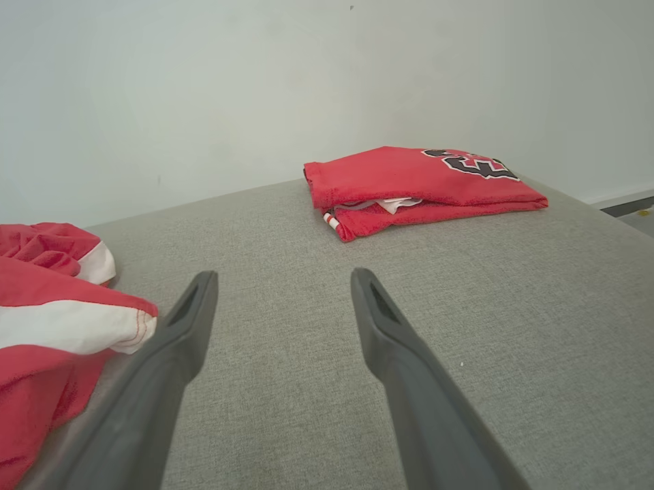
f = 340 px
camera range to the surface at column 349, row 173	35 centimeters
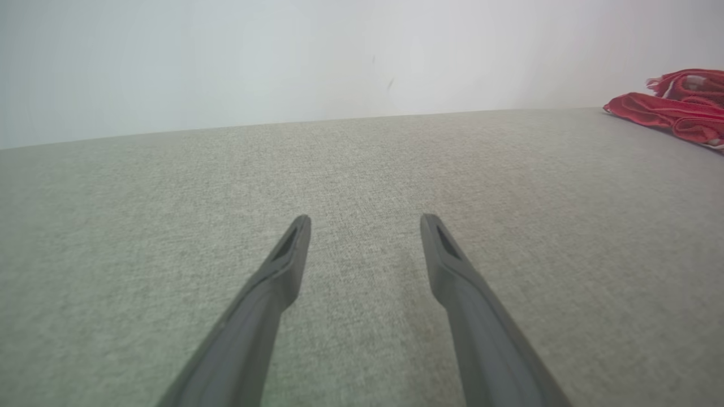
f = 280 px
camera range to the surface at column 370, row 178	17 centimeters
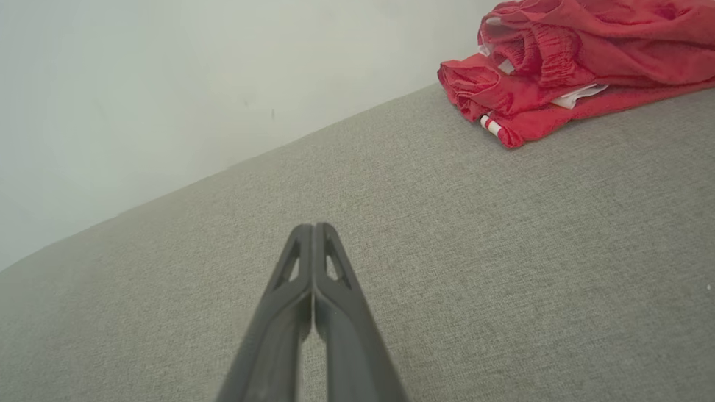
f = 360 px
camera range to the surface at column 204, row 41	56 centimeters
